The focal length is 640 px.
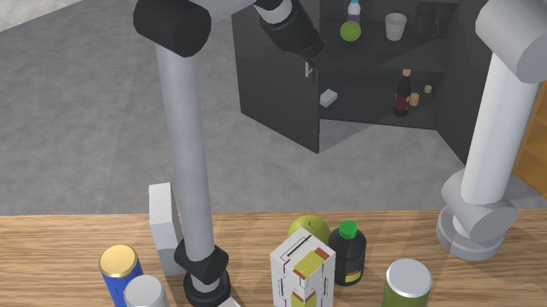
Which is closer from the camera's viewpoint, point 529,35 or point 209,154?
point 529,35

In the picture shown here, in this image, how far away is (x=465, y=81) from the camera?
2356mm

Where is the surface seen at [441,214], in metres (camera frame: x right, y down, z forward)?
(0.318, 0.116, 1.231)

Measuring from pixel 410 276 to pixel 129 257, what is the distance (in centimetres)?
46.7

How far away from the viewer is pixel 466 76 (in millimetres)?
2343

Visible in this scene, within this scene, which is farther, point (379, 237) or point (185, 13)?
point (379, 237)

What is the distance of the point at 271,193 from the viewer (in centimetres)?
248.9

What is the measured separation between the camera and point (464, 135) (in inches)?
97.67

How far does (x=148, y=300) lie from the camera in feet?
3.371

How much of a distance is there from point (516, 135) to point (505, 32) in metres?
0.195

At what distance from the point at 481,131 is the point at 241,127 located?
70.52 inches

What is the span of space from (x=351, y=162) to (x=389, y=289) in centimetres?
154.6

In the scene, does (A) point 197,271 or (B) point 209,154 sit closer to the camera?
(A) point 197,271

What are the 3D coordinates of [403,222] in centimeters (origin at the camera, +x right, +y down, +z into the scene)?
(25.3, 13.4, 126.5)

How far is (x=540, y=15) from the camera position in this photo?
841 millimetres

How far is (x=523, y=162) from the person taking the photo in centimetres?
248.1

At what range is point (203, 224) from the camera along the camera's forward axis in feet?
3.287

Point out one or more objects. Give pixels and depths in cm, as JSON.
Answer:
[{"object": "can", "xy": [405, 291], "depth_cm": 103.7}, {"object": "box", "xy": [165, 226], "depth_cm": 109.0}, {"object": "bottle", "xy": [348, 253], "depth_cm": 110.2}]
